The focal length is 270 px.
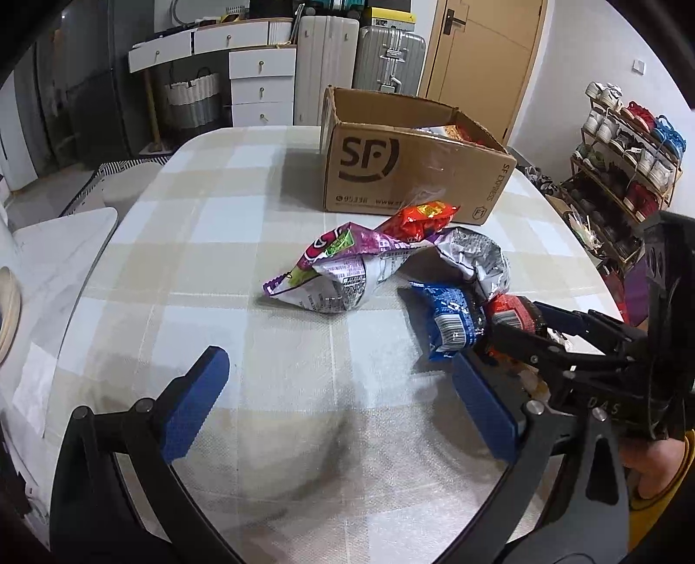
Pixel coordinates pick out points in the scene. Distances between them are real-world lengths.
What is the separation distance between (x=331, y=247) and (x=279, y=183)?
0.714 feet

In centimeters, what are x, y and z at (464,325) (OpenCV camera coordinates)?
(10.6, 4.6, 21.1)

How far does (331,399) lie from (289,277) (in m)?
0.11

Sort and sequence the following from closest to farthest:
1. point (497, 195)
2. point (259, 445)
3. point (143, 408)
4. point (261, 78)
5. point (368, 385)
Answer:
1. point (143, 408)
2. point (259, 445)
3. point (368, 385)
4. point (497, 195)
5. point (261, 78)

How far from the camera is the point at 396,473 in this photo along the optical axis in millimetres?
159

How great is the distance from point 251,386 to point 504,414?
0.608 ft

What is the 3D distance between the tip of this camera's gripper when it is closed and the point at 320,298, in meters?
0.10

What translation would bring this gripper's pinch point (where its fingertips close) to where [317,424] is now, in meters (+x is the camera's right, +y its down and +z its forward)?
(-0.019, 0.082, 0.050)

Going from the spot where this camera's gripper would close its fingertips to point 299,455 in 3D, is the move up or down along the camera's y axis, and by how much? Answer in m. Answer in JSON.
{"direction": "down", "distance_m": 0.102}

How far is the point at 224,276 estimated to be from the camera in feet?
0.85

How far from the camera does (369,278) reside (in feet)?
0.73

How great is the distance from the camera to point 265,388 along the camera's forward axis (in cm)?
19.4

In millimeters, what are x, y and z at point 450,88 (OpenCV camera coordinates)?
(1015, -1727, 1904)

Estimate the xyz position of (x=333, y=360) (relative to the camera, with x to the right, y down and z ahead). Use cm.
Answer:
(-0.7, 7.4, 21.7)

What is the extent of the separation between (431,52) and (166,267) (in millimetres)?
2574

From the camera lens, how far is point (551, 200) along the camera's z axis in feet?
4.37

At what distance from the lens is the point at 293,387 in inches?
7.79

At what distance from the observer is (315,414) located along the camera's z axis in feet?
0.61

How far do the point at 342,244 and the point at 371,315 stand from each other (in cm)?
7.9

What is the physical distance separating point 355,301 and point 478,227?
254 millimetres

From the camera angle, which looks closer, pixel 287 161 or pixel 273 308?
pixel 273 308

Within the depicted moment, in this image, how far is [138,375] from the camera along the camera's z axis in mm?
176

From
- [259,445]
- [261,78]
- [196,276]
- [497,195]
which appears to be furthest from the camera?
[261,78]

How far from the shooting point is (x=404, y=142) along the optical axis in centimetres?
25.7

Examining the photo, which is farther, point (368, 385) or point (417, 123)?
point (417, 123)

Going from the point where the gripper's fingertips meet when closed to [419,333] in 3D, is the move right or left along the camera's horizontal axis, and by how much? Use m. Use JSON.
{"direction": "right", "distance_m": 0.073}

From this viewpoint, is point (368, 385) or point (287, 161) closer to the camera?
point (368, 385)
